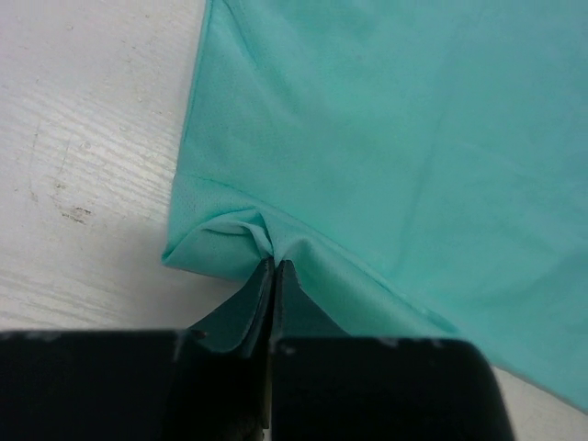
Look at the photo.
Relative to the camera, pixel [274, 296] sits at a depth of 11 centimetres.
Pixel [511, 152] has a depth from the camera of 23 centimetres.
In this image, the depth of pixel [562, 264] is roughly 24 centimetres.
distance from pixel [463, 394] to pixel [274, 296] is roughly 8 centimetres
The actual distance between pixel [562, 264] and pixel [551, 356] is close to 6 centimetres.
